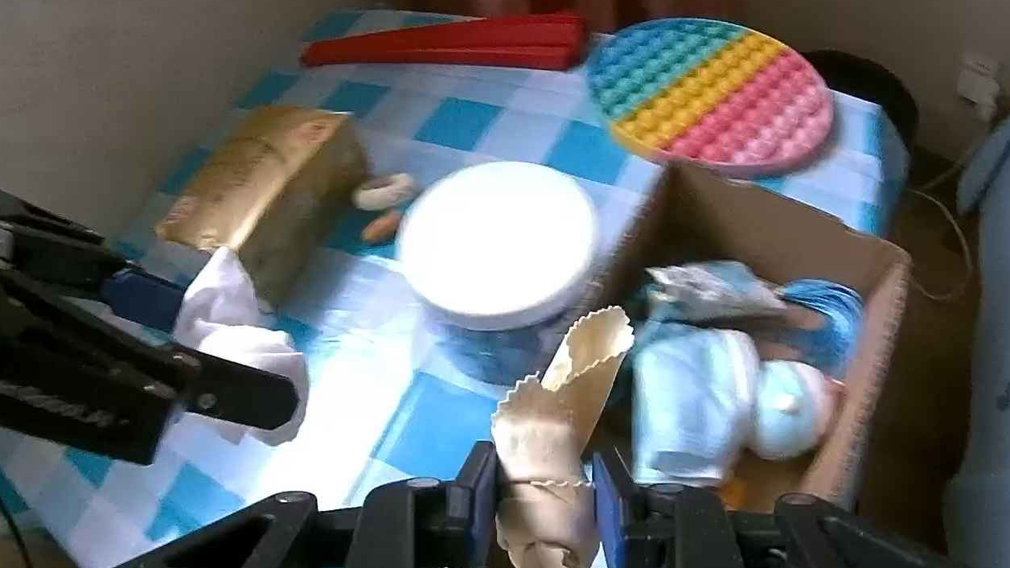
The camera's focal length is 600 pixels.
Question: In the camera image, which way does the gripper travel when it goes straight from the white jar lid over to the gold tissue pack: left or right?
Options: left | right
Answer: left

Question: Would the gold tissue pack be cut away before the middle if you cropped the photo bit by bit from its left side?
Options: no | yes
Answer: yes

